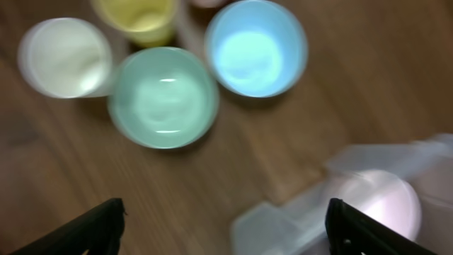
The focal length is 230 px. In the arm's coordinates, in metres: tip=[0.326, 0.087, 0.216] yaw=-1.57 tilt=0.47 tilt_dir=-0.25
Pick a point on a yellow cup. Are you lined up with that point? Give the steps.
Yellow cup: at (142, 18)
Spot straight below the gripper: (206, 151)
Gap right in the picture: about -0.088 m
Gap up in the picture: about 0.182 m
Picture right, in the arm's axes = (cos(yaw), sin(yaw)) = (cos(-1.57), sin(-1.57)) = (0.001, -1.000)
Picture up, in the arm's axes = (-sin(yaw), cos(yaw)) = (1.000, 0.001)
Move = gap right * picture right + gap up * picture up = -0.088 * (0.001, -1.000) + 0.182 * (1.000, 0.001) = (0.182, 0.088) m
Target = tip + move = (0.326, 0.087) + (0.182, 0.088) = (0.508, 0.175) m
Distance to move = sqrt(0.182^2 + 0.088^2) = 0.202 m
Lined up (within 0.02 m)? 0.202 >= 0.02, so no
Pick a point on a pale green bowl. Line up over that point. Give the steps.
Pale green bowl: at (164, 98)
Spot straight below the gripper: (206, 151)
Gap right in the picture: about -0.058 m
Gap up in the picture: about 0.073 m
Picture right, in the arm's axes = (cos(yaw), sin(yaw)) = (cos(-1.57), sin(-1.57)) = (0.001, -1.000)
Picture up, in the arm's axes = (-sin(yaw), cos(yaw)) = (1.000, 0.001)
Move = gap right * picture right + gap up * picture up = -0.058 * (0.001, -1.000) + 0.073 * (1.000, 0.001) = (0.073, 0.058) m
Target = tip + move = (0.326, 0.087) + (0.073, 0.058) = (0.399, 0.145) m
Distance to move = sqrt(0.073^2 + 0.058^2) = 0.093 m
Lined up before moving (within 0.02 m)? 0.093 >= 0.02, so no
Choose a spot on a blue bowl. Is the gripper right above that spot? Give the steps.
Blue bowl: at (257, 45)
Spot straight below the gripper: (206, 151)
Gap right in the picture: about 0.071 m
Gap up in the picture: about 0.151 m
Picture right, in the arm's axes = (cos(yaw), sin(yaw)) = (cos(-1.57), sin(-1.57)) = (0.001, -1.000)
Picture up, in the arm's axes = (-sin(yaw), cos(yaw)) = (1.000, 0.001)
Move = gap right * picture right + gap up * picture up = 0.071 * (0.001, -1.000) + 0.151 * (1.000, 0.001) = (0.151, -0.071) m
Target = tip + move = (0.326, 0.087) + (0.151, -0.071) = (0.477, 0.016) m
Distance to move = sqrt(0.151^2 + (-0.071)^2) = 0.167 m
Lined up (within 0.02 m)? 0.167 >= 0.02, so no
